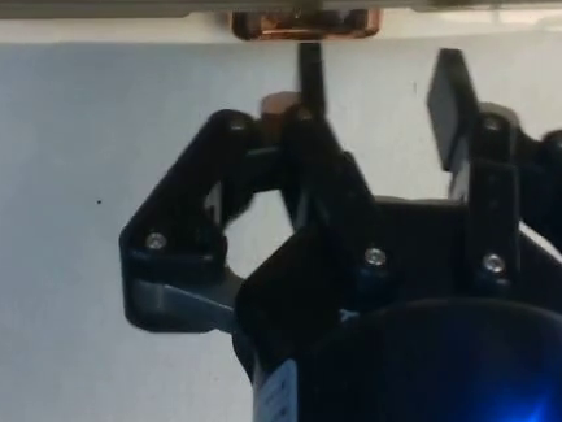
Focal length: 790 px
<question>Guess how far point [541, 91] is from the lens.</question>
<answer>Close to 15.9 inches.</answer>
<question>Could you tell me how far apart point [79, 173] and point [541, 91] really are?</question>
<answer>roughly 9.5 inches</answer>
<question>Could you estimate how far point [471, 72] is from the camera?</question>
<answer>It's about 15.7 inches away.</answer>
<question>What depth does the camera see point [79, 173] at?</question>
<answer>Its depth is about 16.3 inches.</answer>
